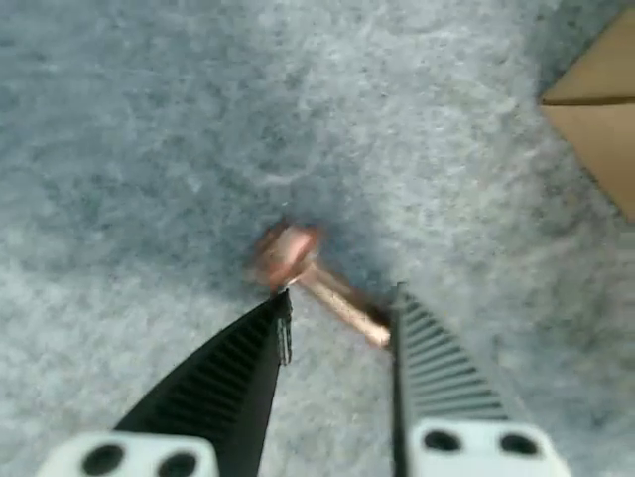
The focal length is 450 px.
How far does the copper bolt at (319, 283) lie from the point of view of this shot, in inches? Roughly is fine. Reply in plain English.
The distance between the lens and the copper bolt at (319, 283) is 5 inches.
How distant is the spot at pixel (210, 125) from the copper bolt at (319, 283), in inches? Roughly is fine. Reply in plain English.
Measured point to point, the copper bolt at (319, 283) and the spot at pixel (210, 125) are 2 inches apart.
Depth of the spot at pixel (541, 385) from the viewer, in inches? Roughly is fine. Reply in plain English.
Looking through the camera, the spot at pixel (541, 385) is about 6 inches away.
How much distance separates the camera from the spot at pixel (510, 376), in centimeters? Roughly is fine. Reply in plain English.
In camera coordinates, the spot at pixel (510, 376) has a depth of 14 centimeters.
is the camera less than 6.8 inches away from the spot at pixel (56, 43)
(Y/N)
Y
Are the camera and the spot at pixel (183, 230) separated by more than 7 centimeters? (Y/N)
Y
